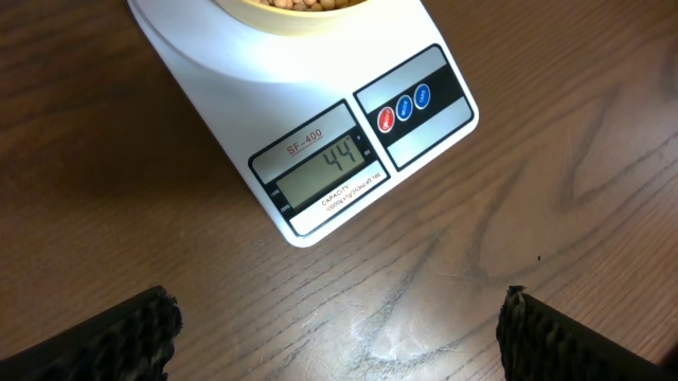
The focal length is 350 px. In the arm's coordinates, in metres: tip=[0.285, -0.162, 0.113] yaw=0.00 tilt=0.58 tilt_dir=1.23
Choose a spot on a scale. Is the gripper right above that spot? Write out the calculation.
Scale: pixel (335, 107)
Where the gripper would land: (298, 262)
Error right in the picture: about 0.017 m
Error up in the picture: about 0.091 m
Picture right, in the arm's axes = (cos(yaw), sin(yaw)) = (cos(0.00), sin(0.00)) = (1.000, 0.000)
Picture up, in the arm's axes = (-sin(yaw), cos(yaw)) = (0.000, 1.000)
Move = error right * picture right + error up * picture up = 0.017 * (1.000, 0.000) + 0.091 * (0.000, 1.000) = (0.017, 0.091) m
Target = tip + move = (0.285, -0.162) + (0.017, 0.091) = (0.302, -0.071) m
Distance to move = sqrt(0.017^2 + 0.091^2) = 0.093 m
Lined up (within 0.02 m)? 0.093 >= 0.02, so no
